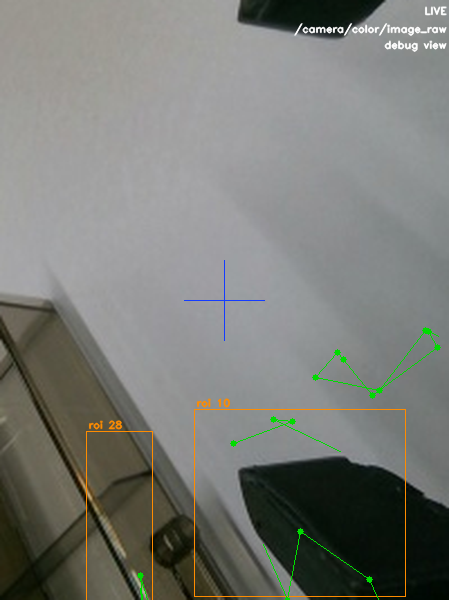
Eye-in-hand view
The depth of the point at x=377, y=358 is 12.6 cm.
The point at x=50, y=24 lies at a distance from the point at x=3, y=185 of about 7.3 cm.
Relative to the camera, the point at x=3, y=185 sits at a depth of 21.7 cm.
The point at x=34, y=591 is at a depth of 17.4 cm.
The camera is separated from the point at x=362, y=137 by 13.3 cm.
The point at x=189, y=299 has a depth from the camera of 15.8 cm.
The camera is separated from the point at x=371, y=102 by 13.3 cm.
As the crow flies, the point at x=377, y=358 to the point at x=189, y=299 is 6.3 cm.
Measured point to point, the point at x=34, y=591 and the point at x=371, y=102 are 19.6 cm apart.
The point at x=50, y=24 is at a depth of 21.1 cm.
